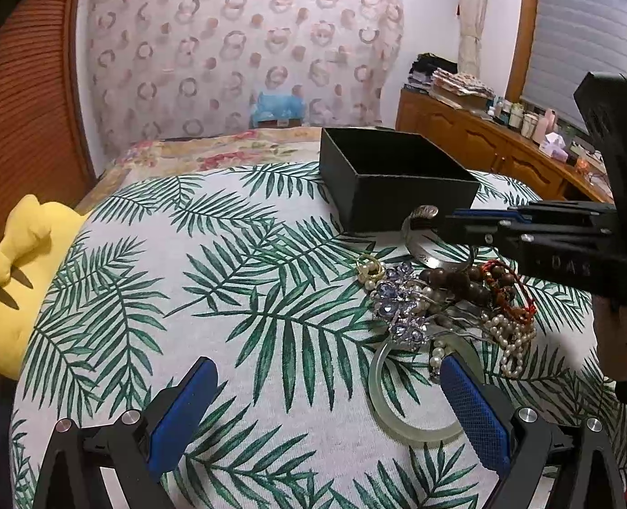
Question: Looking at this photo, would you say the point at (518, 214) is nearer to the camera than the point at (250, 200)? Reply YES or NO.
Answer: YES

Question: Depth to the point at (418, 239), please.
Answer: 24.1 cm

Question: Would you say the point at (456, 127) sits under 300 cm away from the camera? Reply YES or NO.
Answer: YES

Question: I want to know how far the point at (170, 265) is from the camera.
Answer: 20.3 cm

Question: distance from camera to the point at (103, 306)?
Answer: 16.8 cm

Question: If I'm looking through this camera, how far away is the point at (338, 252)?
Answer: 22.2 cm

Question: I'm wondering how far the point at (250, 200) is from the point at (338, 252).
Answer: 11.3 cm

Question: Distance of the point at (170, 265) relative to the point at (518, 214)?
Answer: 25.8 cm

